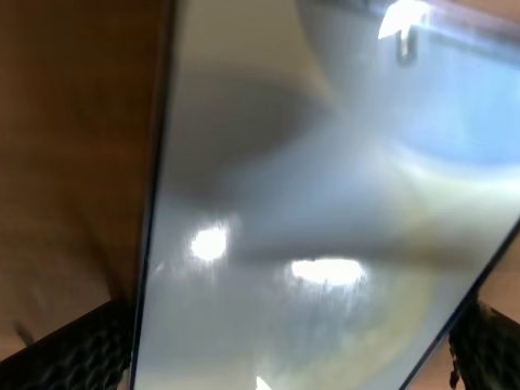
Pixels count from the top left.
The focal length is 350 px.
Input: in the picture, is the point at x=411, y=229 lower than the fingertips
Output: no
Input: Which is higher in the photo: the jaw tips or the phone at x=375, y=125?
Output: the phone at x=375, y=125
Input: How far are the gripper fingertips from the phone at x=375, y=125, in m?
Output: about 0.058 meters
